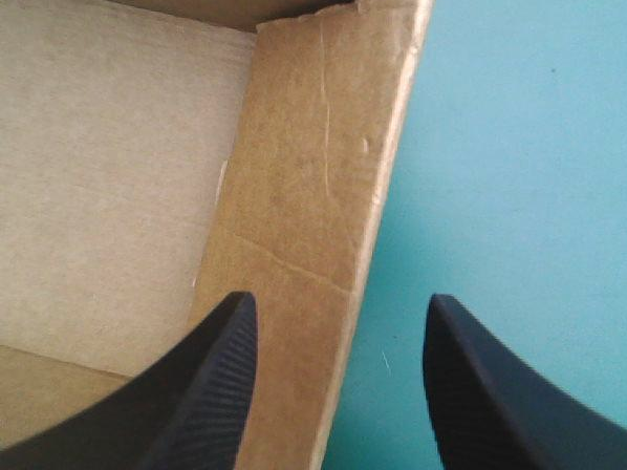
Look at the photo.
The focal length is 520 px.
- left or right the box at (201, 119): left
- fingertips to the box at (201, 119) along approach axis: 14 centimetres
